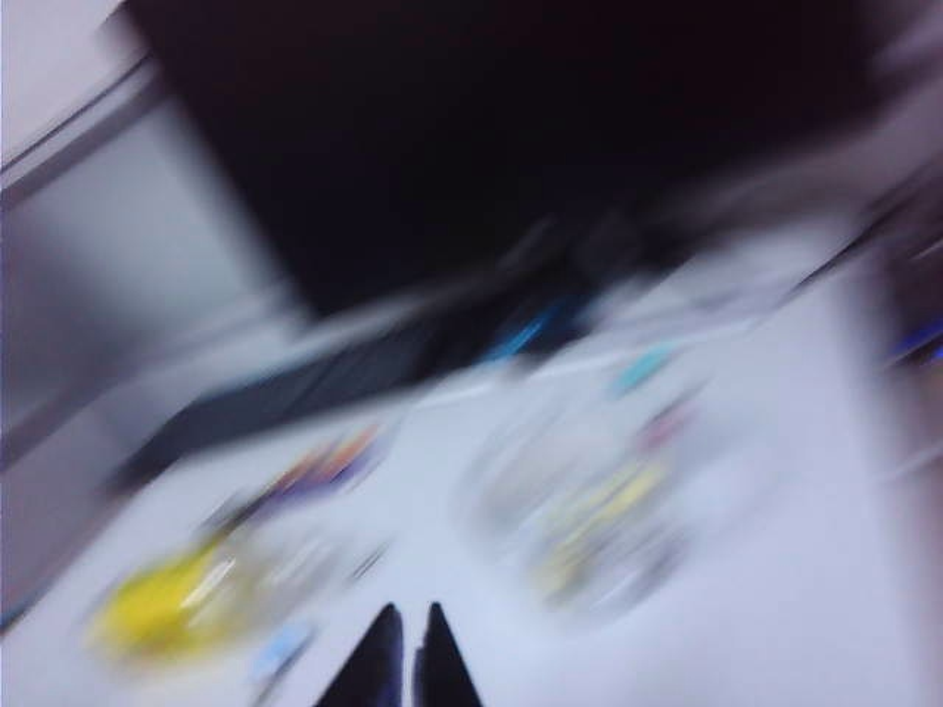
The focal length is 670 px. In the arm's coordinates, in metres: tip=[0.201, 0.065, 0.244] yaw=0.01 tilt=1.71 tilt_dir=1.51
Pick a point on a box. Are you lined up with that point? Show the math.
Box: at (590, 508)
Where the gripper would land, going straight down: below the picture
Offset right in the picture ≈ -0.012 m
Offset up in the picture ≈ 0.250 m
Picture right, in the arm's axes = (cos(yaw), sin(yaw)) = (cos(0.01), sin(0.01)) = (1.000, 0.010)
Picture up, in the arm's axes = (-sin(yaw), cos(yaw)) = (-0.010, 1.000)
Move = offset right * picture right + offset up * picture up = -0.012 * (1.000, 0.010) + 0.250 * (-0.010, 1.000) = (-0.015, 0.250) m
New position = tip + move = (0.201, 0.065) + (-0.015, 0.250) = (0.186, 0.315) m
Length of the move = sqrt((-0.015)^2 + 0.250^2) = 0.250 m
Lined up (within 0.02 m)? 0.250 >= 0.02, so no
